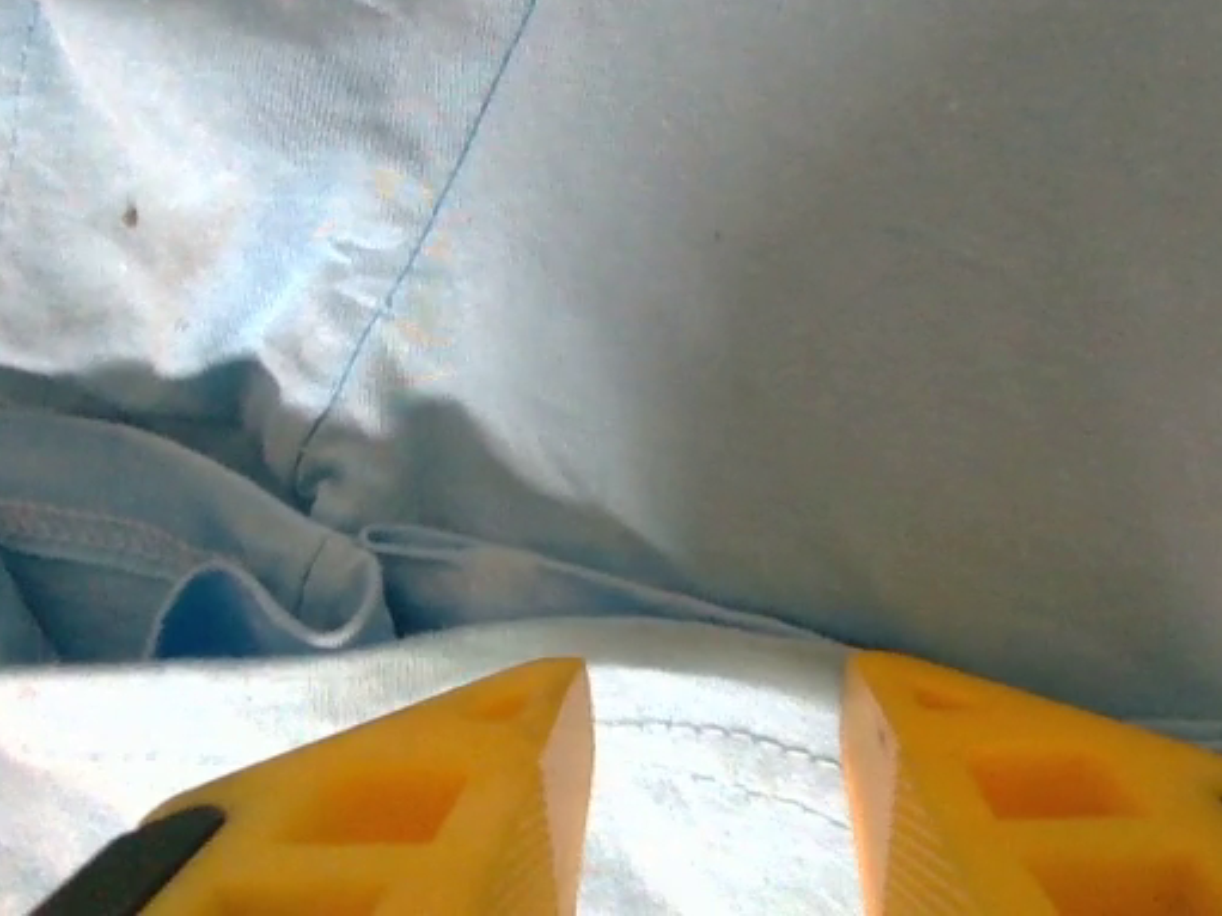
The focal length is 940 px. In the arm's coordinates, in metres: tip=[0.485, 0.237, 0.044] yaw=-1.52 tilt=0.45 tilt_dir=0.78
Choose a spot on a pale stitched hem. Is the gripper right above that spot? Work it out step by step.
Pale stitched hem: pixel (725, 773)
Spot straight below the gripper: (741, 663)
Gap right in the picture ~ -0.003 m
Gap up in the picture ~ -0.015 m
Picture right, in the arm's axes = (cos(yaw), sin(yaw)) = (cos(-1.52), sin(-1.52)) = (0.051, -0.999)
Picture up, in the arm's axes = (-sin(yaw), cos(yaw)) = (0.999, 0.051)
Move = gap right * picture right + gap up * picture up = -0.003 * (0.051, -0.999) + (-0.015) * (0.999, 0.051) = (-0.015, 0.002) m
Target = tip + move = (0.485, 0.237) + (-0.015, 0.002) = (0.470, 0.239) m
Distance to move = sqrt((-0.015)**2 + 0.002**2) = 0.015 m
Lined up (within 0.02 m)? 0.015 < 0.02, so yes
